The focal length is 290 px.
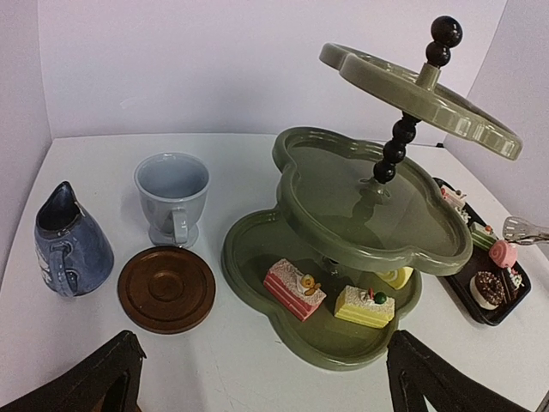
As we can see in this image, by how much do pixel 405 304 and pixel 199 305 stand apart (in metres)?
0.262

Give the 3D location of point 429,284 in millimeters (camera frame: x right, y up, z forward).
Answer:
(252, -129, 390)

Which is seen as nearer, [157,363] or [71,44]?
[157,363]

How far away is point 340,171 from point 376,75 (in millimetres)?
163

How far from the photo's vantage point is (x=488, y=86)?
2.279 ft

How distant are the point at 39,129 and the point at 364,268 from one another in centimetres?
55.5

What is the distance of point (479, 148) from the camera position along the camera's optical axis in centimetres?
76.6

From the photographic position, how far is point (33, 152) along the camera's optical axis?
38.5 centimetres

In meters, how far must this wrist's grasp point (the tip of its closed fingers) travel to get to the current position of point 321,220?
0.153

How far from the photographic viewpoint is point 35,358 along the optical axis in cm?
19.8

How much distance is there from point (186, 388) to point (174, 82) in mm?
493

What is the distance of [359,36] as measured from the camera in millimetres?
533

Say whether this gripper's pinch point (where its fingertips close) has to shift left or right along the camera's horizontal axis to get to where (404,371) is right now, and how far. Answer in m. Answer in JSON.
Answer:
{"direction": "right", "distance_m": 0.046}

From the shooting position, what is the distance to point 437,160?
2.488 ft

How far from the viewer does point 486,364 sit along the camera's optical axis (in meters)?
0.289

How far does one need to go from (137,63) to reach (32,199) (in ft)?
0.967

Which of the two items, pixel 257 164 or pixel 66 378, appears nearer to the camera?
pixel 66 378

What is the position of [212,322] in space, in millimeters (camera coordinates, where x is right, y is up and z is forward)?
(-58, -129, 289)

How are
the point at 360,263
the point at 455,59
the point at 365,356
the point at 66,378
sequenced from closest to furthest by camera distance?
1. the point at 66,378
2. the point at 360,263
3. the point at 365,356
4. the point at 455,59

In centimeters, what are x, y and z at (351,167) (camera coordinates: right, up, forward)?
(9.9, 3.9, 32.9)

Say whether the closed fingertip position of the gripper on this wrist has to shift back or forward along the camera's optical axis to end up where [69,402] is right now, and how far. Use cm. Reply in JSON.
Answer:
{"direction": "back", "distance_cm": 4.4}

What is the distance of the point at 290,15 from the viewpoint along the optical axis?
471 millimetres

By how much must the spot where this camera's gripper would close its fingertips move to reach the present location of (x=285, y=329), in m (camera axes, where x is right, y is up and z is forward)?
(0.020, -0.082, 0.194)

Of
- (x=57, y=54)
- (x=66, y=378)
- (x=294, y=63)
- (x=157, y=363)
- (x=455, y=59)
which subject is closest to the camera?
(x=66, y=378)

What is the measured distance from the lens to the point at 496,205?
65.3cm

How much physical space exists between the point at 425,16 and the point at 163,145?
26.13 inches

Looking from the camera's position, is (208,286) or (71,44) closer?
(208,286)
